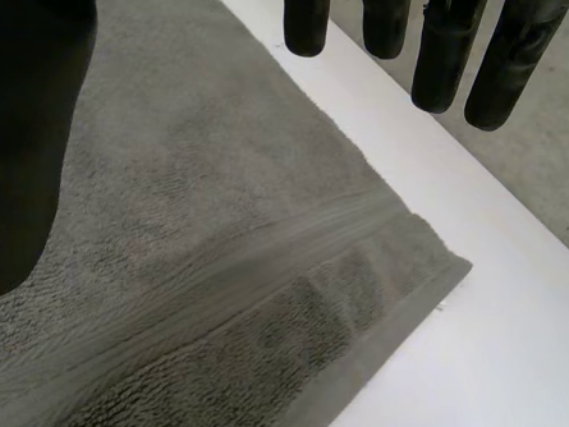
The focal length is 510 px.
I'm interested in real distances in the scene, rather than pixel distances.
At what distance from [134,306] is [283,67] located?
1.147ft

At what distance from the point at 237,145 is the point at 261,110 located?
68 millimetres

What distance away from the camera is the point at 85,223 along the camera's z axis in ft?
0.771

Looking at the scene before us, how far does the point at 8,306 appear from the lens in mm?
188

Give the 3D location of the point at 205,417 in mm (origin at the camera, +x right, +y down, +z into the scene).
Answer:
(-32, 83, 200)

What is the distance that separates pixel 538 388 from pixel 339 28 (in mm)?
574

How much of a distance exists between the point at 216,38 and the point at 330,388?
32.7 cm

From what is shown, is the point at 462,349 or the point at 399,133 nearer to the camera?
the point at 462,349

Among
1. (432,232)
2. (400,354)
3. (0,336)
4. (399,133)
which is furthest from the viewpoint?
(399,133)

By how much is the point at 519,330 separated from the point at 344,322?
0.205 metres

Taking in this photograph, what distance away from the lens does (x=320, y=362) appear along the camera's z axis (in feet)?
0.848

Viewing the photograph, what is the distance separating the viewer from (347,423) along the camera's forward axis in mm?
245

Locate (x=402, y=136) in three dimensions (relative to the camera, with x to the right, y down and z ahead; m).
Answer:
(0.133, -0.087, 0.575)

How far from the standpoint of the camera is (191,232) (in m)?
0.269

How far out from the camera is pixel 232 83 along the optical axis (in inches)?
16.30

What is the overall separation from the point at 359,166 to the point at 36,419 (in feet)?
1.085

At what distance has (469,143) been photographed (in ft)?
2.284

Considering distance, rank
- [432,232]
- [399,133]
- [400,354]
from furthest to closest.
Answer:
1. [399,133]
2. [432,232]
3. [400,354]

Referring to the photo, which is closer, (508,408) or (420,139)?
(508,408)

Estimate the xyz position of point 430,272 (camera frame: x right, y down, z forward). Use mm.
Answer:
(109, 44, 374)

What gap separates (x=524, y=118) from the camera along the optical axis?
0.649m

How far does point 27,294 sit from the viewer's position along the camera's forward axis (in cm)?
19.5

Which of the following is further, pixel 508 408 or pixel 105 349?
pixel 508 408
